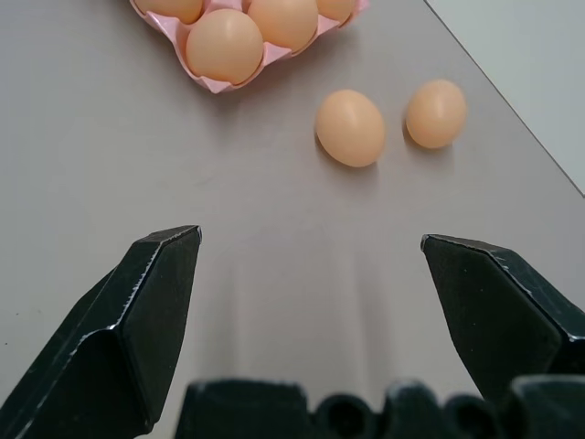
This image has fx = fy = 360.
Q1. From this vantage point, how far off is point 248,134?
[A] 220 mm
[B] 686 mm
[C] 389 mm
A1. A

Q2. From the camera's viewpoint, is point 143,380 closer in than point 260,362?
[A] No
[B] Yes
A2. B

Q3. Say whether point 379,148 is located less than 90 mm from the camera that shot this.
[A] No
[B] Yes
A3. A

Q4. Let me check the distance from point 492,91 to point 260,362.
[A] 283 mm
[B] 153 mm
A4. A

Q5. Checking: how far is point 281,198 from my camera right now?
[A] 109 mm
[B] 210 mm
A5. B

